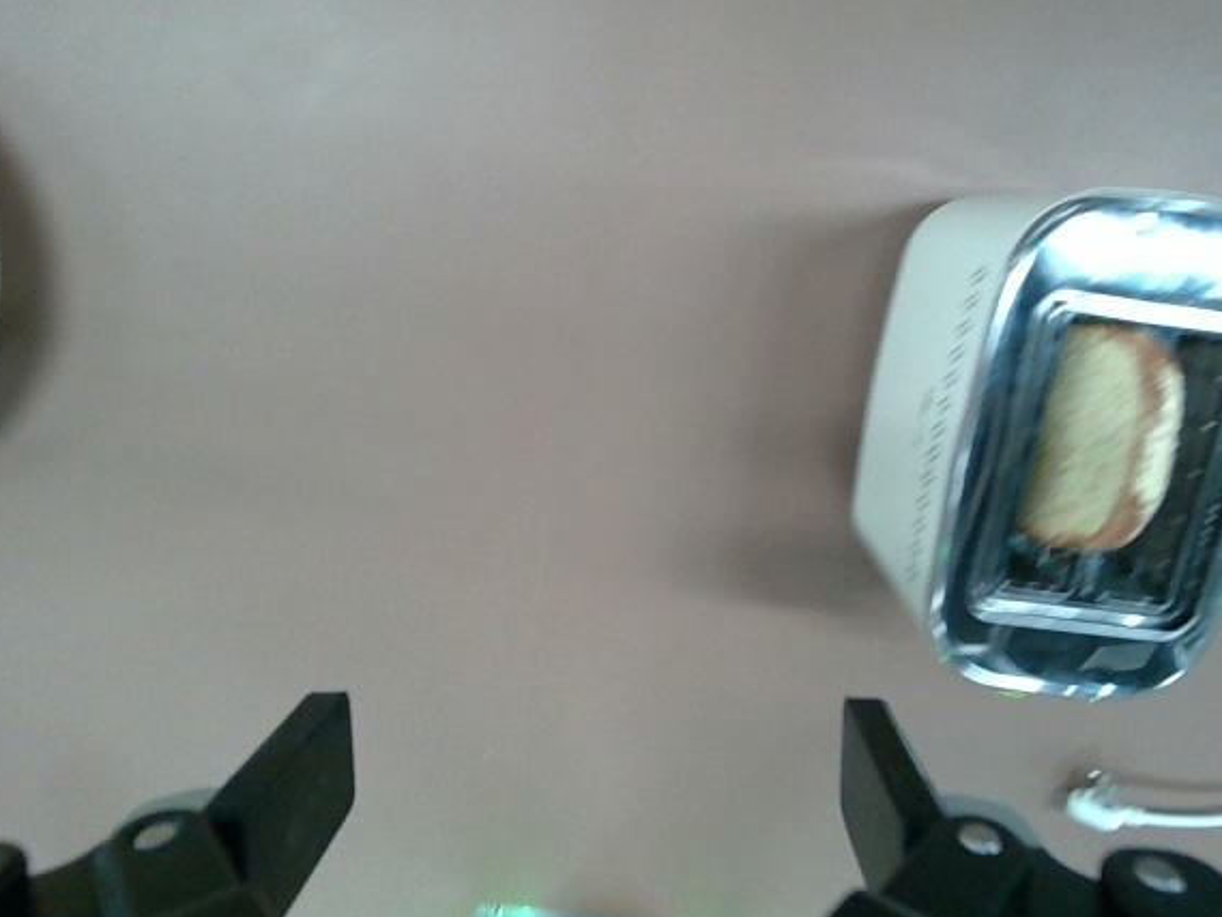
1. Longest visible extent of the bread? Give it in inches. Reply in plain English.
In the real world, the longest dimension of the bread is about 4.3 in.
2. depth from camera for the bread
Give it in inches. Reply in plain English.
The camera's distance to the bread comes out to 15.1 in.
